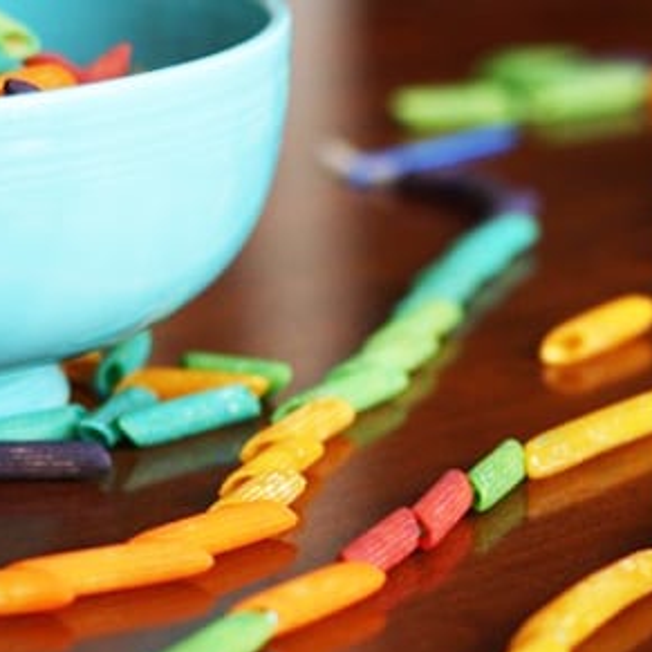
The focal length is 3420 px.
**Question:** To grasp the yellow pasta piece near (x=122, y=565), what opening width is needed? Roughly is fine. Reply in plain English.
**Answer:** Best guess: 1 cm.

**Question:** Need the yellow pasta piece near (x=122, y=565)'s length. Roughly is fine. Reply in plain English.
**Answer:** It's about 4 cm long.

**Question:** Compute the depth of the teal pasta piece near (x=189, y=415) in camera coordinates. Roughly is fine. Reply in plain English.
**Answer:** I'd say 78 cm.

**Question:** Along the viewing direction, how far away is the yellow pasta piece near (x=122, y=565)? Roughly is fine. Reply in plain English.
**Answer:** Close to 69 cm.

**Question:** Please compute the straight-line distance between the teal pasta piece near (x=189, y=415) and the yellow pasta piece near (x=122, y=565). Roughly is fine. Reply in plain English.
**Answer:** Looks like 10 cm.

